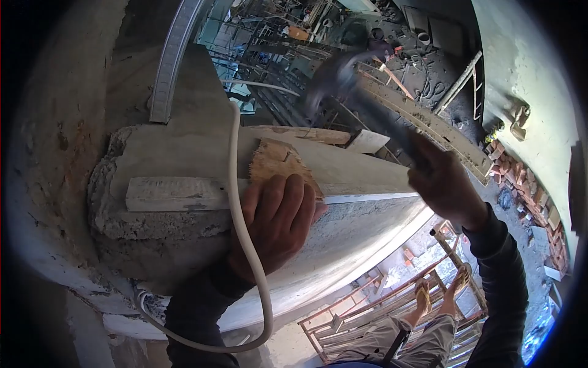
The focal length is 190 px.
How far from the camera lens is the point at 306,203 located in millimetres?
196

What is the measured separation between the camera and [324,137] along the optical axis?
69.0 cm

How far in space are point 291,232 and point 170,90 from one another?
0.918ft

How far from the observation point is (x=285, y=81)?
6.837 feet

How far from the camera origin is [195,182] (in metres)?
0.17

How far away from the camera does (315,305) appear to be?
98.96 inches

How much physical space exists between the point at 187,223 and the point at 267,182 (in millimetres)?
95

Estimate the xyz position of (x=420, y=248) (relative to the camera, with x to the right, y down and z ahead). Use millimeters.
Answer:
(1851, 896, 2264)

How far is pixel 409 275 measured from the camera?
2.31 meters

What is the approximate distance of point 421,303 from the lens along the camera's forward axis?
76.4 cm

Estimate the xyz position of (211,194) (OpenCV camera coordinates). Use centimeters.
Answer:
(-8.2, 0.6, 16.7)

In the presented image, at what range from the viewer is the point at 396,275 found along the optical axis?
249.6cm

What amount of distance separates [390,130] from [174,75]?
31.8 centimetres

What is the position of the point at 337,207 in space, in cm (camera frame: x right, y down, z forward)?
(6.7, 3.1, 30.1)

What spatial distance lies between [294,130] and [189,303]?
21.30 inches

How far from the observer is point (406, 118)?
3.108ft

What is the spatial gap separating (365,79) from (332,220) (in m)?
1.22
